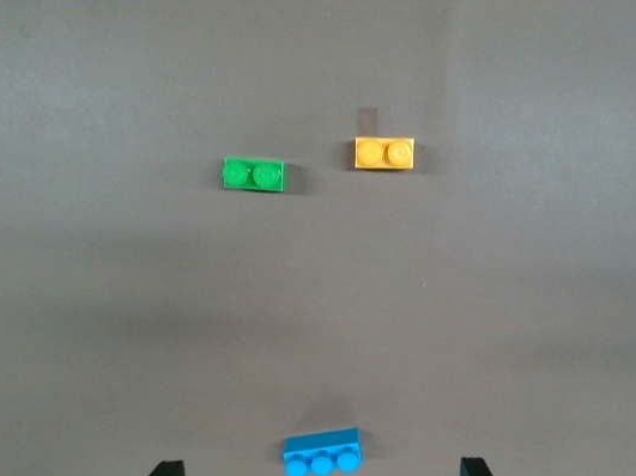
Assuming the lens faces north, is the green block near (243, 172) east or west of the small yellow two-stud plastic block near (376, 152)? Answer: West
To widen the gap between the small yellow two-stud plastic block near (376, 152) and the green block near (243, 172) by nudging only the green block near (243, 172), which side of the green block near (243, 172) do you touch, left or right, in the camera's view? Answer: Right
To place a caption next to the blue three-stud brick near (309, 453) inside the gap between the blue three-stud brick near (309, 453) and the gripper, should it sit to the left or right of the blue three-stud brick near (309, 453)? Answer: Right
Working up from the photo's lower edge, would the blue three-stud brick near (309, 453) be met sooner than the green block near (243, 172)? Answer: Yes
